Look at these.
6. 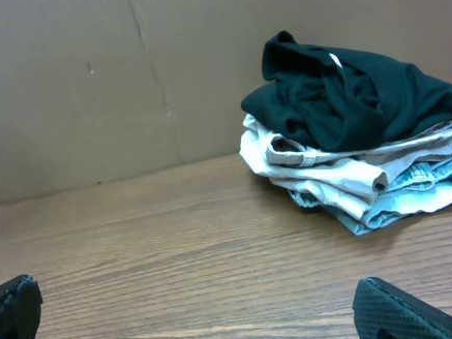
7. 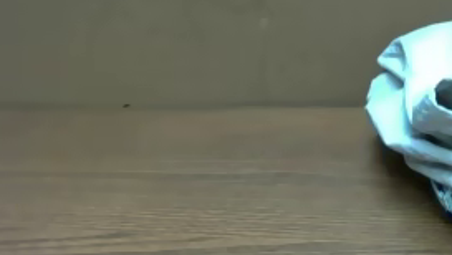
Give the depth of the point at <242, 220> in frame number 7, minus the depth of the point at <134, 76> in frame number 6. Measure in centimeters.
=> -10.9 cm
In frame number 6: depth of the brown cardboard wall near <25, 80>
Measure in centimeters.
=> 54.6 cm
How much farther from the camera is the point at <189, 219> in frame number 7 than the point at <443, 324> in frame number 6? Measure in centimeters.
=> 38.3 cm
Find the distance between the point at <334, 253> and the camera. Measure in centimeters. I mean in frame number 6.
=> 35.2 cm
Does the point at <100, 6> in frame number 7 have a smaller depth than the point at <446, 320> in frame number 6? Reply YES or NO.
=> NO
